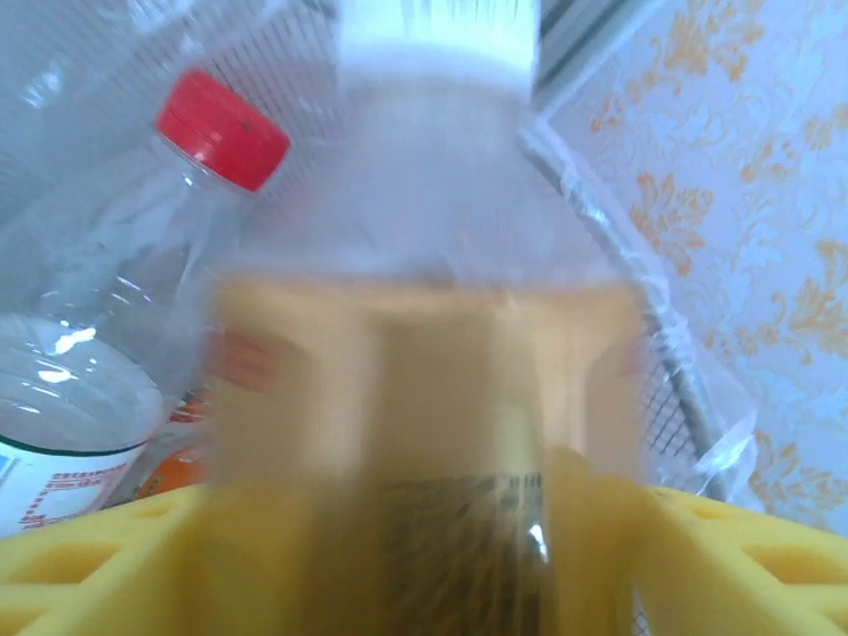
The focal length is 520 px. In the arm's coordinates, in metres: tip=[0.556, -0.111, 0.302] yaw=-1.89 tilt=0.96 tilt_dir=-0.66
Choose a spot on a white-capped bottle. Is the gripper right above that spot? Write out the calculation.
White-capped bottle: pixel (424, 331)
Spot straight below the gripper: (431, 508)
Offset right in the image ≈ -0.014 m
Offset up in the image ≈ 0.022 m
Image right, in the arm's axes = (cos(yaw), sin(yaw)) = (cos(-1.89), sin(-1.89)) = (-0.314, -0.949)
Image up, in the arm's axes = (-sin(yaw), cos(yaw)) = (0.949, -0.314)
Move = offset right × image right + offset up × image up = -0.014 × (-0.314, -0.949) + 0.022 × (0.949, -0.314) = (0.025, 0.006) m
Goal = tip + move = (0.556, -0.111) + (0.025, 0.006) = (0.581, -0.105) m
Length of the move = √(0.025² + 0.006²) = 0.026 m
Lined up (within 0.02 m)? 0.026 ≥ 0.02, so no
